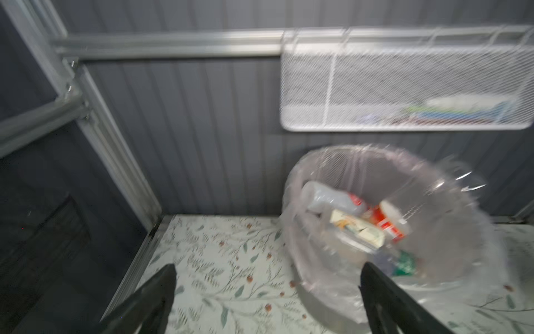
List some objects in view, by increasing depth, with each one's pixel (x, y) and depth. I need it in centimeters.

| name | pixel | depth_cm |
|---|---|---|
| trash bin with plastic liner | [460, 256] | 23.7 |
| white mesh basket | [340, 86] | 26.8 |
| white plastic bottle | [385, 215] | 30.5 |
| white plastic bottle | [315, 195] | 34.3 |

